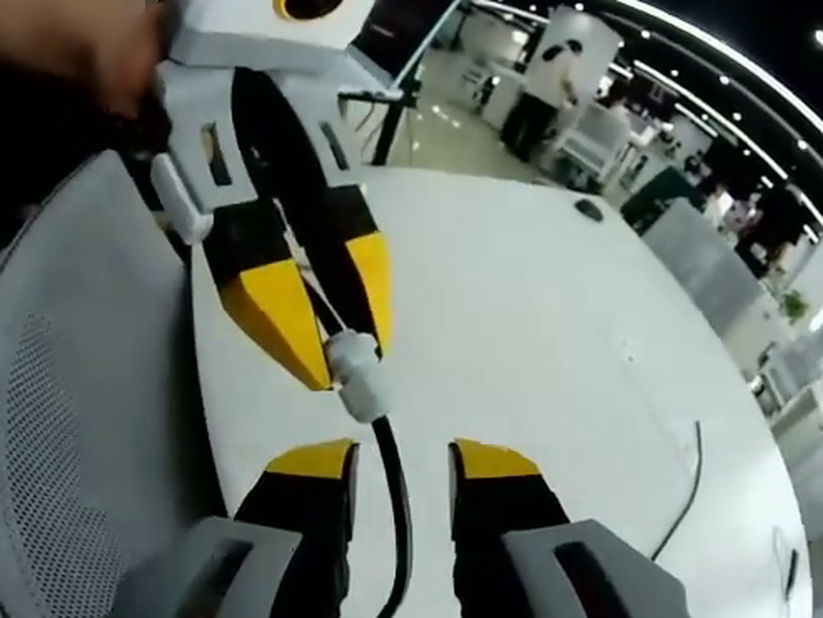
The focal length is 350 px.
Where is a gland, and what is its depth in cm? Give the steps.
Location: (354, 366)
Opposite edges: (344, 330), (375, 422)
Apparent span = sqrt((375 - 344)**2 + (422 - 330)**2) = 97 px
Real span ~ 3.4 cm
Depth = focal length * real span / apparent span = 350 * 3.4 / 97 = 12.3 cm
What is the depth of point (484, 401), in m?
0.354
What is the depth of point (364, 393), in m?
0.114
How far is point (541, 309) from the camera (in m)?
0.502
